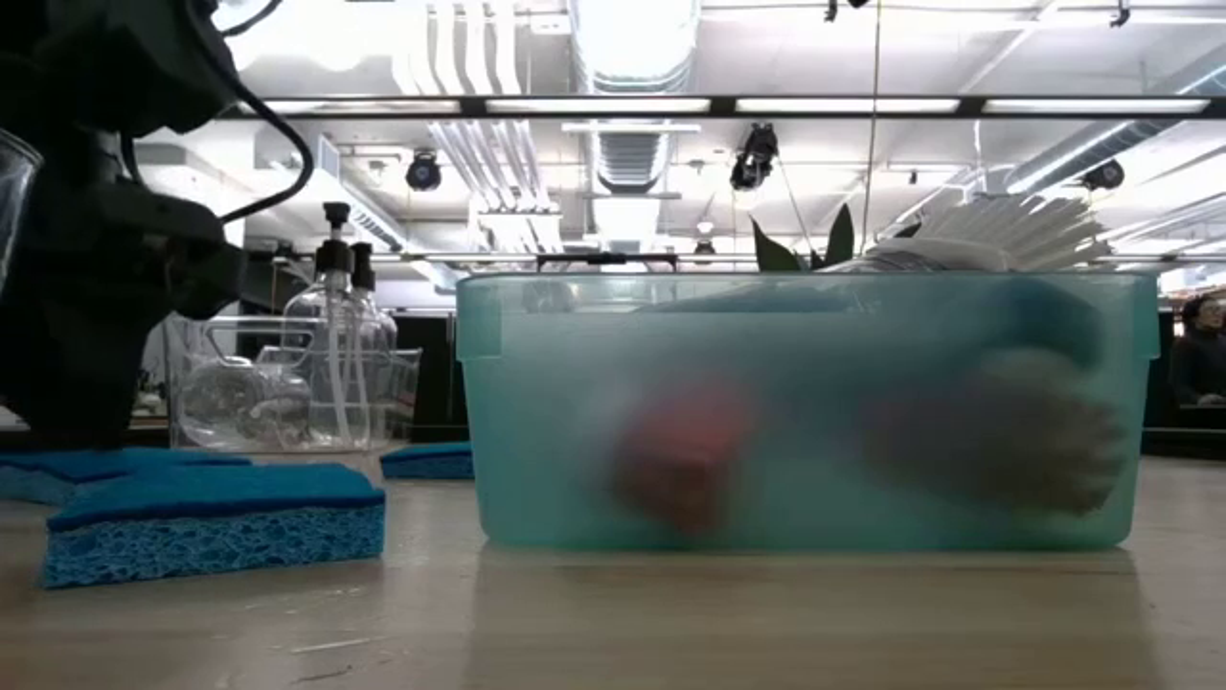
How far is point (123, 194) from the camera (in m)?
0.258
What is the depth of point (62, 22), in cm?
28.9
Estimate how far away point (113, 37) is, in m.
0.279
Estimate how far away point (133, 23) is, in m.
0.276
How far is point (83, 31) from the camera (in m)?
0.282
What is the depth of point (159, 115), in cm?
31.3
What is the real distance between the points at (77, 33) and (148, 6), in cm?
3.3
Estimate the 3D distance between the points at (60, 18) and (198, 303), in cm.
15.3
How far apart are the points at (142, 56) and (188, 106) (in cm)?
3.5
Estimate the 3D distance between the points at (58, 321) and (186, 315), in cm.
10.9
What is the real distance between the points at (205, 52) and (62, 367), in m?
0.164
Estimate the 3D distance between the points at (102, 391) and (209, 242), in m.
0.085
